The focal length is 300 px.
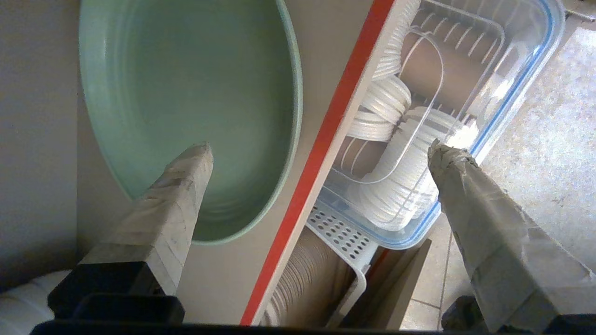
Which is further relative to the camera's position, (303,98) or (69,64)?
(69,64)

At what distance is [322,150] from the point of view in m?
0.168

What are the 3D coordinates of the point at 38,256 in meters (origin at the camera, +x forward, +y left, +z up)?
(0.352, 0.313, -0.105)

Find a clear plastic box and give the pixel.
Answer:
[465,107]

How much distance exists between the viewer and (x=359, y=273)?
43.8 cm

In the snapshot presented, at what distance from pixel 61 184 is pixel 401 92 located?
1.323 ft

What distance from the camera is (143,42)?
0.229m

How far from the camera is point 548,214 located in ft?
1.745

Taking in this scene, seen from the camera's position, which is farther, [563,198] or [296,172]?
[563,198]

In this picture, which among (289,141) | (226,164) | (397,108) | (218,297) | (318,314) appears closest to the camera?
(289,141)

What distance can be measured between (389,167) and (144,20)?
11.35 inches

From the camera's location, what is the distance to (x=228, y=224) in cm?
19.2

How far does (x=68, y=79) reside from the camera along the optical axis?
292 millimetres

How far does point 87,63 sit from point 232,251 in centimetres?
18.7

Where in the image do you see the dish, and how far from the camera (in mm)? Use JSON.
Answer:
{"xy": [186, 93], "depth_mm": 218}

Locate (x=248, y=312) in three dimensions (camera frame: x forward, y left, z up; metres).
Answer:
(0.238, 0.041, -0.115)

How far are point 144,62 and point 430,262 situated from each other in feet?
2.206

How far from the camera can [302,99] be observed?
0.489ft

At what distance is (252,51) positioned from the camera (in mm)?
169
